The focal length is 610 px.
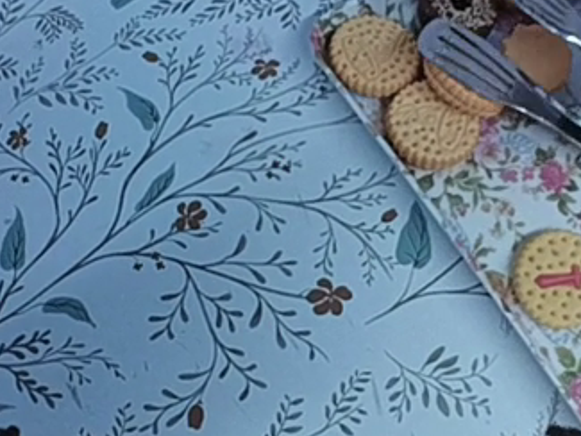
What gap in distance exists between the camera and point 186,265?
0.280m

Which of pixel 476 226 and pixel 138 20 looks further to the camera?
pixel 138 20

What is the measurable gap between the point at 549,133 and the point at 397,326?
13.2 centimetres

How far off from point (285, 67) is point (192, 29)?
2.29 inches

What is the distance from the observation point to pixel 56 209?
0.947ft

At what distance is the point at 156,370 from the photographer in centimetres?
26.3

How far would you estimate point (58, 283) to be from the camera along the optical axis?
27.5cm

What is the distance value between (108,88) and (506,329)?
0.237 metres

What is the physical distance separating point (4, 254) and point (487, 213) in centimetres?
23.8

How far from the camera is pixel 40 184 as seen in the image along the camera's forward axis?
293 mm

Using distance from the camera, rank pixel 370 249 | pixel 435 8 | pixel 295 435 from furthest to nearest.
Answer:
pixel 435 8
pixel 370 249
pixel 295 435

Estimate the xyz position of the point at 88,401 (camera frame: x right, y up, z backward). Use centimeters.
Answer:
(-9.0, -8.4, -25.7)

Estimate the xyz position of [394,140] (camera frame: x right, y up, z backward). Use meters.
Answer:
(0.050, 0.037, -0.290)

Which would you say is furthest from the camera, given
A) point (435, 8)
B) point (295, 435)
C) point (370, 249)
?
point (435, 8)

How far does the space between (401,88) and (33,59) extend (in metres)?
0.206

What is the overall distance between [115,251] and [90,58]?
115mm

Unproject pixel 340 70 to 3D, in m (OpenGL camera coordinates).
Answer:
(0.025, 0.074, -0.301)

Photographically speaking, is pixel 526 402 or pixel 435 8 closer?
pixel 526 402

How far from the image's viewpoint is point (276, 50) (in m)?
0.321

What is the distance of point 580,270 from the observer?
26.9 centimetres

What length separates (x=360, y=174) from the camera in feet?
0.972

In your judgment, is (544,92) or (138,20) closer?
(544,92)

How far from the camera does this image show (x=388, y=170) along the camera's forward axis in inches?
11.70
